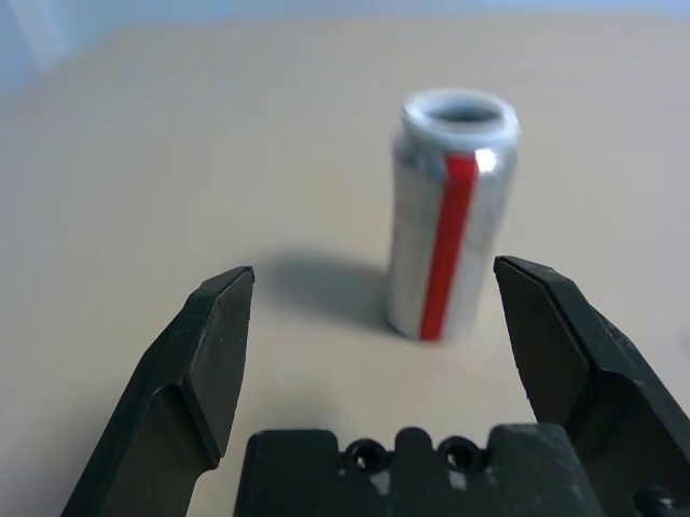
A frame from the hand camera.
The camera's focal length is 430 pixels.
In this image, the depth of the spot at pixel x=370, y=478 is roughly 5.9 centimetres.
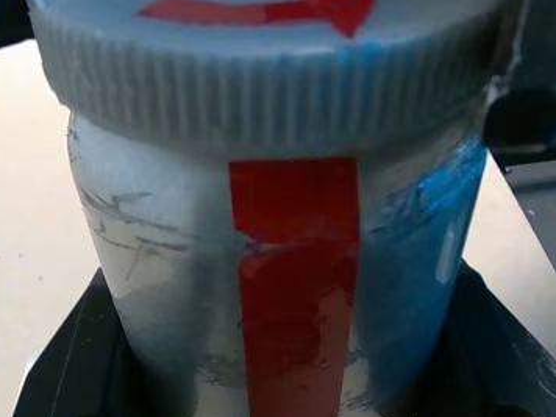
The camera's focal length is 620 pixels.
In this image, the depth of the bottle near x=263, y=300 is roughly 7.0 centimetres.
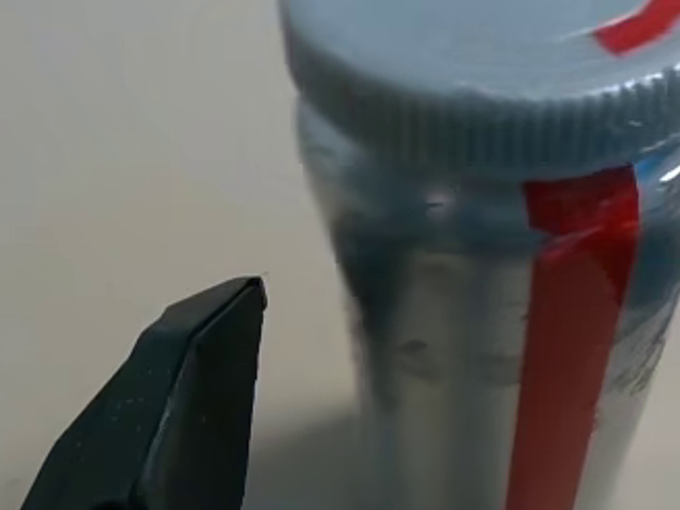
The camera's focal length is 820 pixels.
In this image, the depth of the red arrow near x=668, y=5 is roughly 8.4 centimetres.
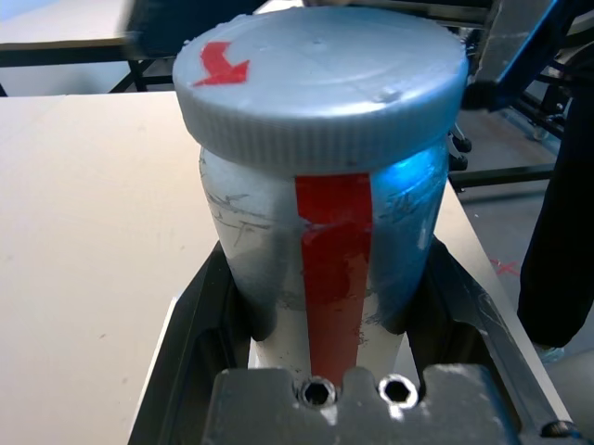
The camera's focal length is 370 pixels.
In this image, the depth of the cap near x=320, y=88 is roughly 6.7 centimetres.
